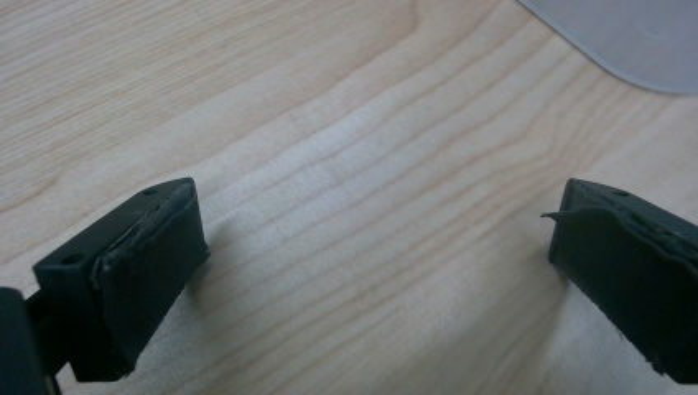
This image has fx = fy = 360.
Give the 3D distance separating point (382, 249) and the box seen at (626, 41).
11.4 cm
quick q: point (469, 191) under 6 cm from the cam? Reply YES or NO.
NO
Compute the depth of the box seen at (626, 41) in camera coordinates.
12.3 cm
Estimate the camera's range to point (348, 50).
12.2 cm
